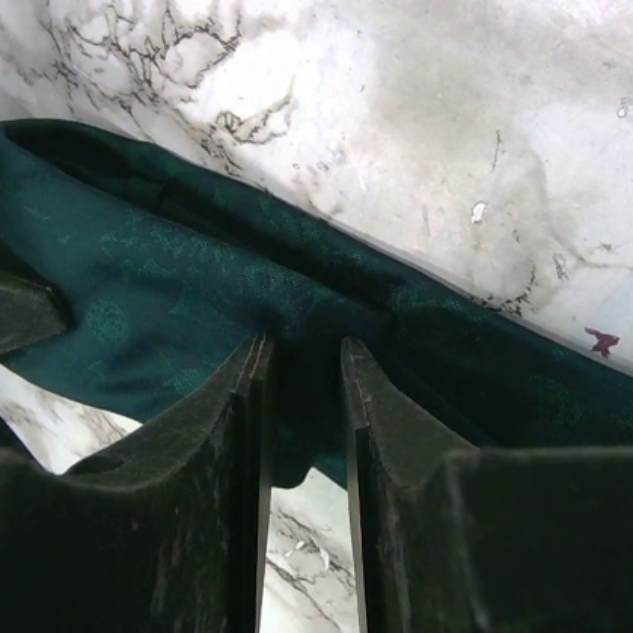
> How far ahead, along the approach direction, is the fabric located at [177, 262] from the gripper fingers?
1.5 cm.
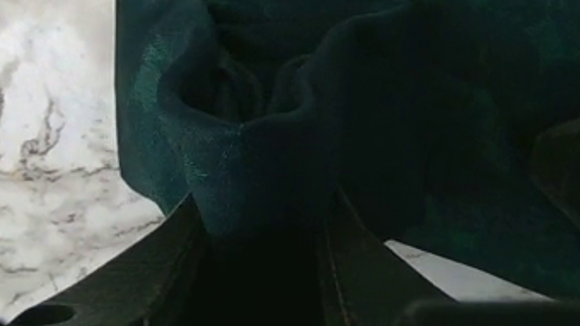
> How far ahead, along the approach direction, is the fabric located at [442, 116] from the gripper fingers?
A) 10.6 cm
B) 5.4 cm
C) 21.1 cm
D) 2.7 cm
D) 2.7 cm
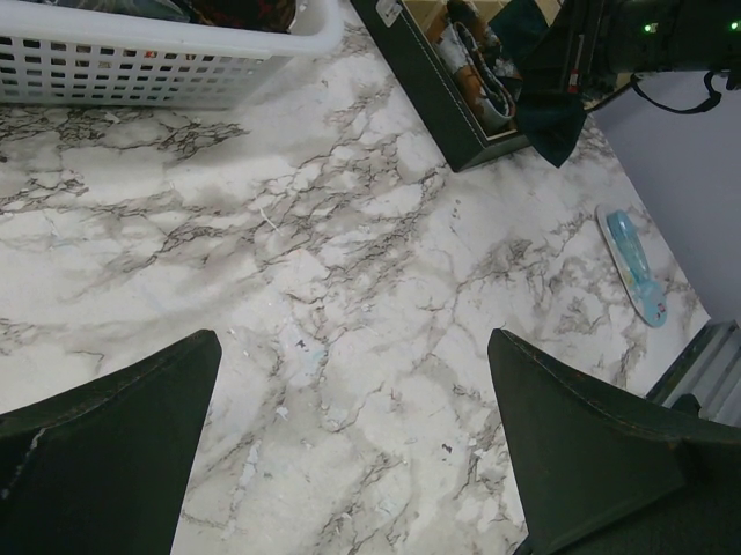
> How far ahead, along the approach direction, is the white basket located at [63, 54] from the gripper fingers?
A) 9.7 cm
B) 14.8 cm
B) 14.8 cm
